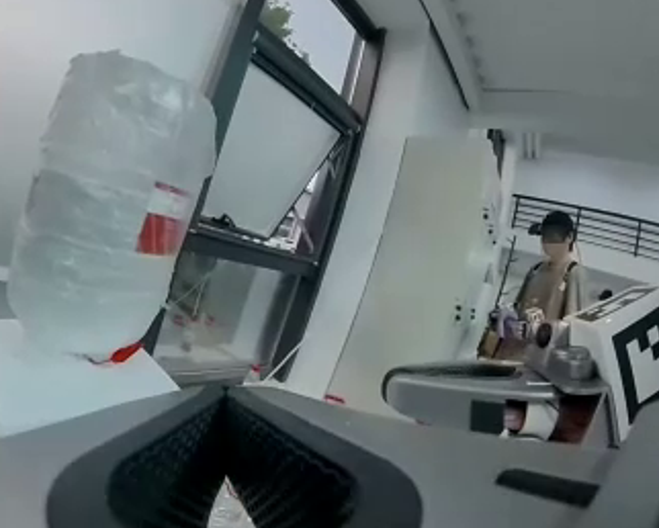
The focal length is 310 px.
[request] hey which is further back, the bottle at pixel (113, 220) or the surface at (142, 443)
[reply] bottle at pixel (113, 220)
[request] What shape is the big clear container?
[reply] Roughly cylindrical, with rounded edges
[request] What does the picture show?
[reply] A tilted view past gripper parts shows a large plastic-wrapped bottle by a dark-framed window, with a person in a dark cap standing in the background of a white room.
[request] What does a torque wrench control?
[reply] How tightly a fastener is turned
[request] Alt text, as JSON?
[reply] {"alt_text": "Gripper camera view of a large clear bottle near an open window, with a person in a cap in the background"}
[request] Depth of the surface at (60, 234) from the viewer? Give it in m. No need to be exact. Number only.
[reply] 0.28
